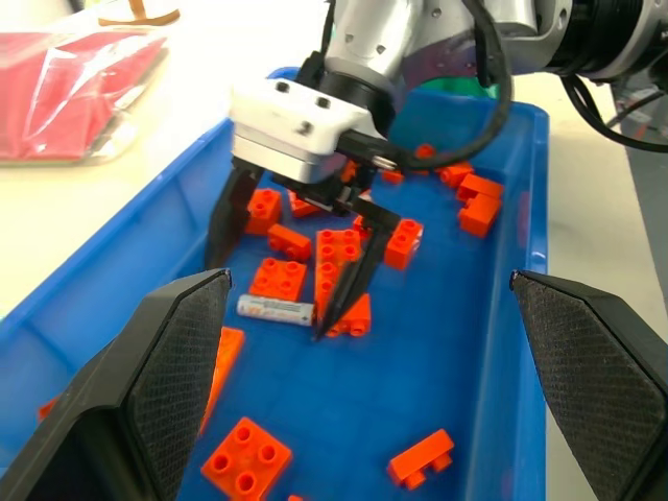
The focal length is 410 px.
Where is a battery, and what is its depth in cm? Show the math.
Position in the image: (256, 307)
Endpoints: (237, 304), (313, 315)
Size in the image = sqrt((313 - 237)^2 + (315 - 304)^2) = 77 px
Actual size ≈ 4.8 cm
Depth = focal length * actual size / size in the image = 410 * 4.8 / 77 = 25.6 cm
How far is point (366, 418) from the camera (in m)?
0.209
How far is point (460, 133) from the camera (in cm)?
34.4
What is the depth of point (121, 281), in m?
0.235
